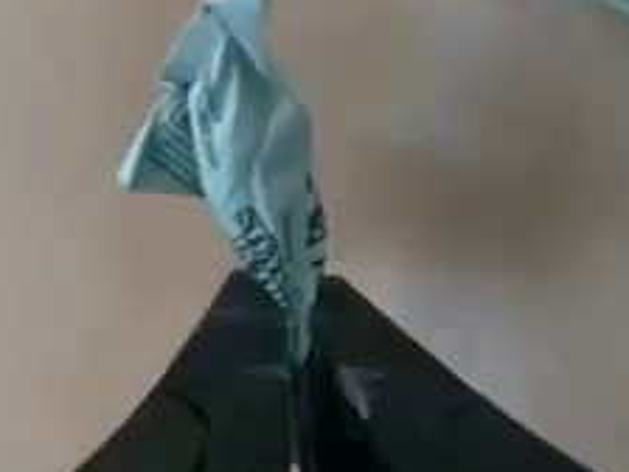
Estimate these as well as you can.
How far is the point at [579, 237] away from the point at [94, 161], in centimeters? 6
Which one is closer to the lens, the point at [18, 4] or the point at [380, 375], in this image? point at [380, 375]
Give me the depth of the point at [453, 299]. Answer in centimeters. 12
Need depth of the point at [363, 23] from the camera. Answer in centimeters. 11
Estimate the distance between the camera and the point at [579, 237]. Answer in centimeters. 12
